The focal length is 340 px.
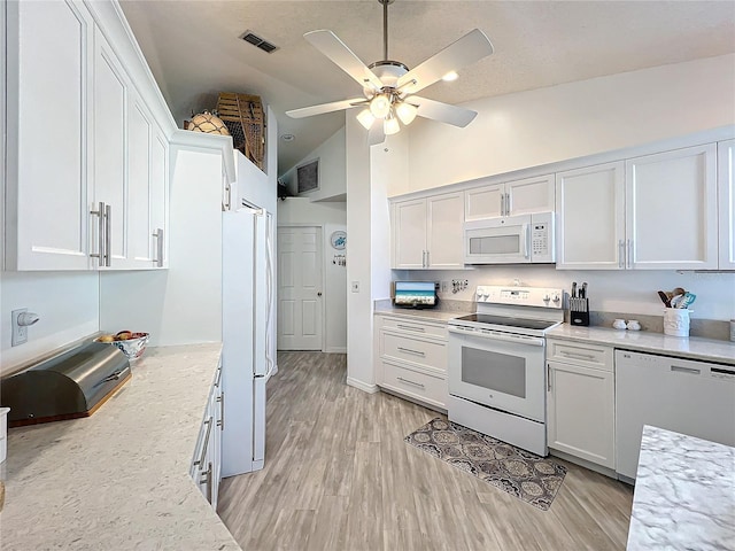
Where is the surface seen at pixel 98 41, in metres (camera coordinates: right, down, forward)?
(-0.88, -0.76, 1.11)

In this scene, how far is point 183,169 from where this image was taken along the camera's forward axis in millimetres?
2125

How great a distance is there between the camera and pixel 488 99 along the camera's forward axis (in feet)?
11.0

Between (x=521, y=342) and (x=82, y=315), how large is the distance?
2752 mm

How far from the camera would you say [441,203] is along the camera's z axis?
11.4 feet

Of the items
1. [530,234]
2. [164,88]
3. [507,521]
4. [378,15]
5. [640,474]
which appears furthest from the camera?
[164,88]

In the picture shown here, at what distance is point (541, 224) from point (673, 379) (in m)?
1.34

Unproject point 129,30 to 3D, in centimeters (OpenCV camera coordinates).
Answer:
(-88, -90, 125)

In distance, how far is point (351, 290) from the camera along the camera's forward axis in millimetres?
3910

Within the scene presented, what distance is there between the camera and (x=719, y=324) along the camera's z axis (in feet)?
7.30

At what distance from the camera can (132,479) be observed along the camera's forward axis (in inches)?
33.2

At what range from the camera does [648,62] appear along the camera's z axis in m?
2.45

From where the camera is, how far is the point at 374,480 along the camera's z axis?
7.17 ft

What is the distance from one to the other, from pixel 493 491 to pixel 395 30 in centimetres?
303

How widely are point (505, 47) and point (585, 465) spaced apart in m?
2.98

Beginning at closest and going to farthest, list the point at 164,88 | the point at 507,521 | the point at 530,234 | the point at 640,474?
the point at 640,474 → the point at 507,521 → the point at 530,234 → the point at 164,88

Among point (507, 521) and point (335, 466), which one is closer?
point (507, 521)

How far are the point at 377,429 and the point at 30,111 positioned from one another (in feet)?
9.26

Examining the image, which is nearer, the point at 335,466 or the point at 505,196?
the point at 335,466

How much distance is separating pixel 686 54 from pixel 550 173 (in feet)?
3.50

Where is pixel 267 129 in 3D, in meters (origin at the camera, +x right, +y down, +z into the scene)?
(-1.15, -1.67, 3.86)

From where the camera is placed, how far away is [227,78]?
318 cm

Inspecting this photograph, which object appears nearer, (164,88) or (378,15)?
(378,15)
